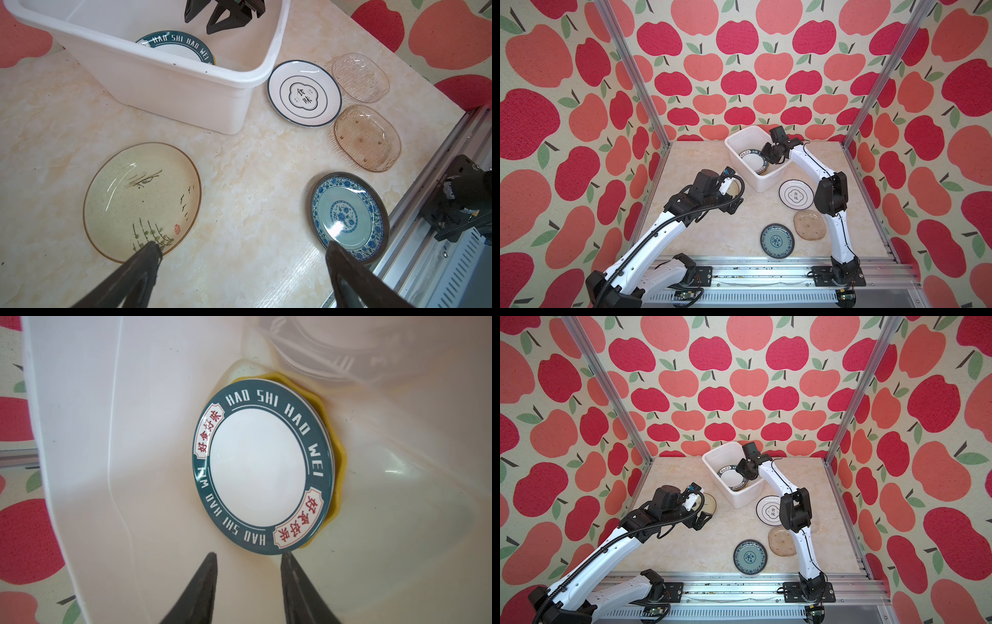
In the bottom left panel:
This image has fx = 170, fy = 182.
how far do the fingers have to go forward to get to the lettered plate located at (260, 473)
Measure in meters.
Estimated 0.119 meters.

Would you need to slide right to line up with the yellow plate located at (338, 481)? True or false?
True.

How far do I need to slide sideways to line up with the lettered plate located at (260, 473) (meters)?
0.016 meters to the right, approximately.

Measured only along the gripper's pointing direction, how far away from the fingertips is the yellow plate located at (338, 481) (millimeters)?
71 millimeters along the approach axis.

